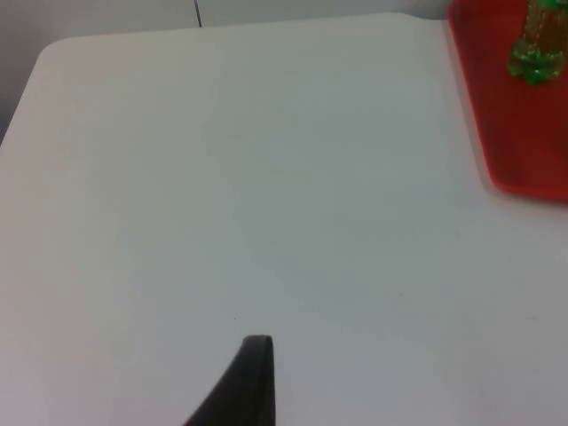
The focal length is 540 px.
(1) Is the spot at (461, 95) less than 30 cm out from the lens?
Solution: nope
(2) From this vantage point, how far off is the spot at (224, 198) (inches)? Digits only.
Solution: 21.1
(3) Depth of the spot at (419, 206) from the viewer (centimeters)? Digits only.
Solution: 51.6
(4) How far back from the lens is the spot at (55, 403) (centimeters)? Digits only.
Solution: 41.0
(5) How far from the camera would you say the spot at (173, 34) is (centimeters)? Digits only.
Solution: 73.1
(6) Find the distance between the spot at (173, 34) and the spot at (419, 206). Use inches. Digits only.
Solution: 16.6
